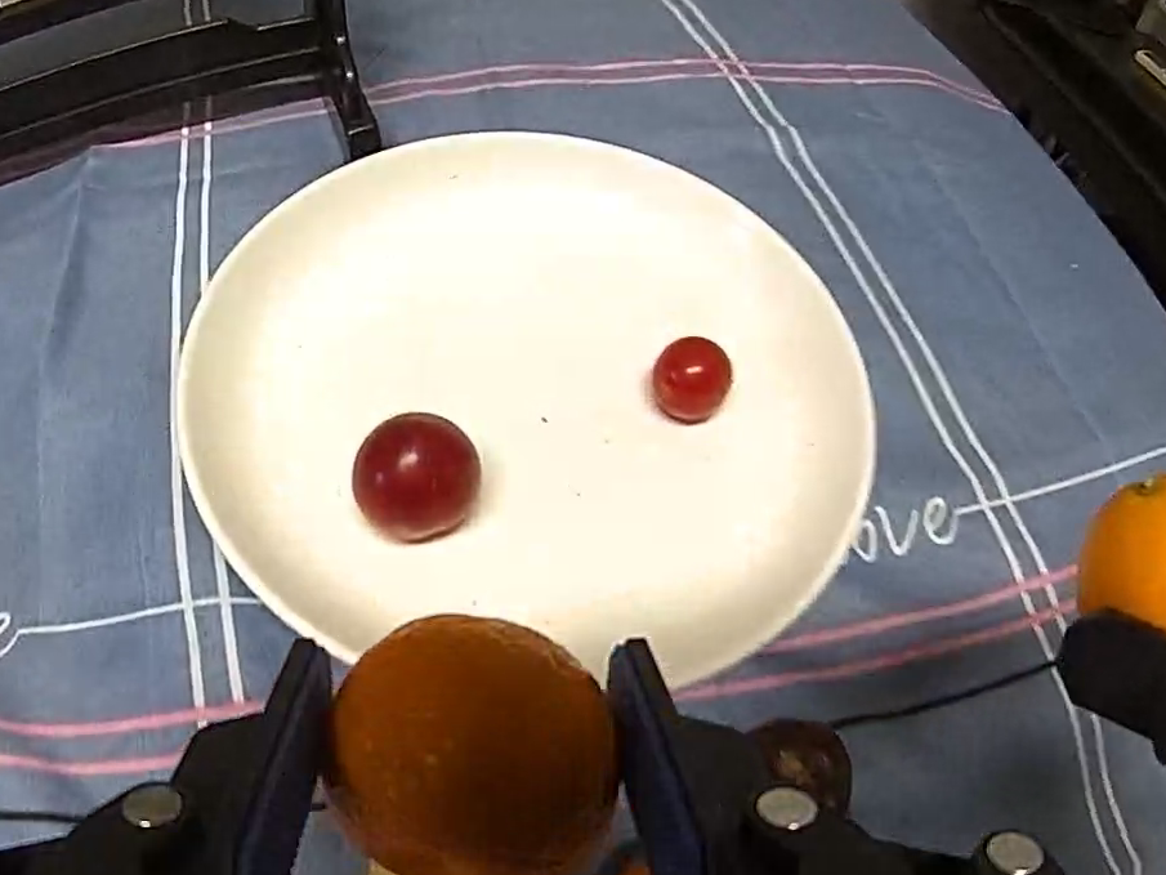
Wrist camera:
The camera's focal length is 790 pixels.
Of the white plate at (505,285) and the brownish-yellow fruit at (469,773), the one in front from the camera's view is the brownish-yellow fruit.
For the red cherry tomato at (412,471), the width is 4.0 cm.
